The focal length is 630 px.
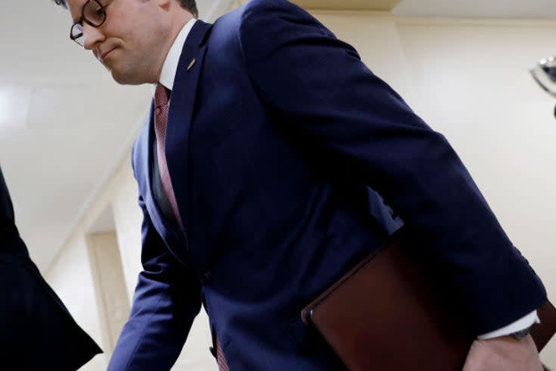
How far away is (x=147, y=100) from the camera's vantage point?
469 centimetres

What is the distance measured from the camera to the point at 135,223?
540 centimetres

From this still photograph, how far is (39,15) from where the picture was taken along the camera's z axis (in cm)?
331

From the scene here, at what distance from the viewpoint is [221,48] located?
105 centimetres

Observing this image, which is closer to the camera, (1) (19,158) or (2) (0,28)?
(2) (0,28)

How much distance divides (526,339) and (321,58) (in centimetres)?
49

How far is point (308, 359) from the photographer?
0.92m

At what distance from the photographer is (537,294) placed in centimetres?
89

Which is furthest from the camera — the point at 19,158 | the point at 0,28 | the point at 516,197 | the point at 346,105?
the point at 19,158

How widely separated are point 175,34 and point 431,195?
620 millimetres

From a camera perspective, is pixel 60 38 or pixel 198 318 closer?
pixel 60 38

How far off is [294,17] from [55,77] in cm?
344

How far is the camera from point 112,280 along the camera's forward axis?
7537mm

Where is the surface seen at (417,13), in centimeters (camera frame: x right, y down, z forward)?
(92, -114, 421)

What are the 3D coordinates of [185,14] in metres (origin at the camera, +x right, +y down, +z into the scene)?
(-0.19, -0.36, 1.28)

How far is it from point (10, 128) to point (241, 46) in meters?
4.18

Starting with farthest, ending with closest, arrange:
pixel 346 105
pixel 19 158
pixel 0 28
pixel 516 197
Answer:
pixel 19 158
pixel 516 197
pixel 0 28
pixel 346 105

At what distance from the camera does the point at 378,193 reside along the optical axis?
94cm

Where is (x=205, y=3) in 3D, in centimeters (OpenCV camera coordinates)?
(-43, -108, 366)

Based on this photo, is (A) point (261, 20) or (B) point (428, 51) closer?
(A) point (261, 20)

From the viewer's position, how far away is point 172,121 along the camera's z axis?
1.03 m

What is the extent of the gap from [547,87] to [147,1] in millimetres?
3884

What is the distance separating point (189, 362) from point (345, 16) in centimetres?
291
